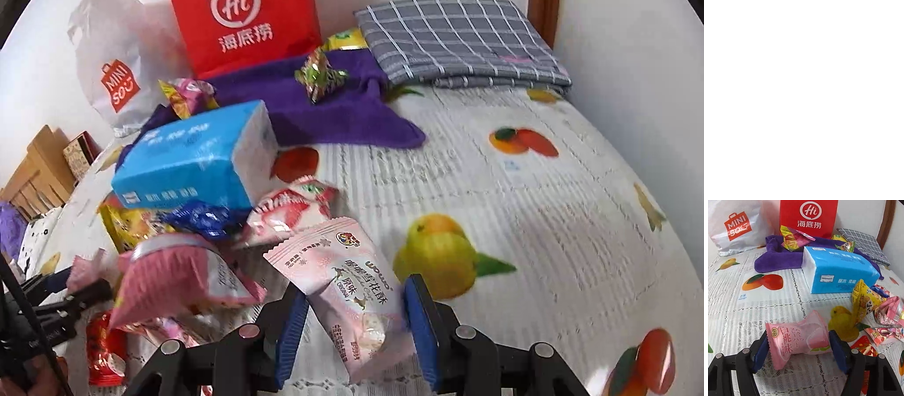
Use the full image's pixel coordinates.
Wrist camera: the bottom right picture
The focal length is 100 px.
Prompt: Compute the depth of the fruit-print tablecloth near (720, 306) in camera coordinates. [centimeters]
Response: 12.9 cm

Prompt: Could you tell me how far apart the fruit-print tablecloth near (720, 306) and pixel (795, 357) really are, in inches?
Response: 6.0 in

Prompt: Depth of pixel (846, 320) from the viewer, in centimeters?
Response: 14.4 cm

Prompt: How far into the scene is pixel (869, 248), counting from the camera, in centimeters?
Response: 42.7 cm

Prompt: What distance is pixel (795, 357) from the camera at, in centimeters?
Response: 9.8 cm

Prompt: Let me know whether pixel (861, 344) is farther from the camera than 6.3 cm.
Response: yes

